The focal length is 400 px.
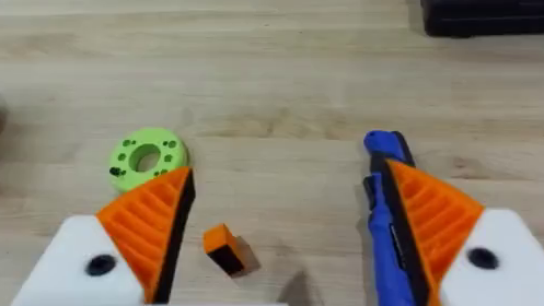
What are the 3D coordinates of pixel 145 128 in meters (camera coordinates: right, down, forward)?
(-0.154, -0.030, 0.490)

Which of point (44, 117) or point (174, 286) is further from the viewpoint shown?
point (44, 117)

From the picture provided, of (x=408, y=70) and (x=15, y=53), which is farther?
(x=15, y=53)

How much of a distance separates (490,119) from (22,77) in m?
0.64

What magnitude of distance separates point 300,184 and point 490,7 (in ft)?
1.04

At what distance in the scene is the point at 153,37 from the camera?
601 mm

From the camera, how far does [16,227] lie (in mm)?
469

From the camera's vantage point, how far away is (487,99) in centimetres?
46.7

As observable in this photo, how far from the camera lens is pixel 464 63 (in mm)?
497

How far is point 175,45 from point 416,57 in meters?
0.34

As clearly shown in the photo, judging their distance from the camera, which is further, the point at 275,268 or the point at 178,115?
the point at 178,115

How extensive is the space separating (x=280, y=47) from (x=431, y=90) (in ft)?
0.68

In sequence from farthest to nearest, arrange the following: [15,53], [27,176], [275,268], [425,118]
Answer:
[15,53]
[27,176]
[425,118]
[275,268]

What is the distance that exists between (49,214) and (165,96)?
0.20 metres

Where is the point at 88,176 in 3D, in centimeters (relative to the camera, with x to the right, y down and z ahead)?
(-22.3, 2.8, 49.0)

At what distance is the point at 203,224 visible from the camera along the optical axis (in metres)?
0.44

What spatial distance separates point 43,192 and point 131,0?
0.34 metres

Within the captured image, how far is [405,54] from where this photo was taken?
1.701 ft

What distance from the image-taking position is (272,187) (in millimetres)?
449

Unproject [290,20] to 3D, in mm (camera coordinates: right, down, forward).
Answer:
(27, -194, 580)

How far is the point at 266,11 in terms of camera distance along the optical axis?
1.958 ft

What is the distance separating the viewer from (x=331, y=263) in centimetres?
39.8

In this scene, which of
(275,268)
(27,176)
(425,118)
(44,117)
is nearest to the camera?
(275,268)
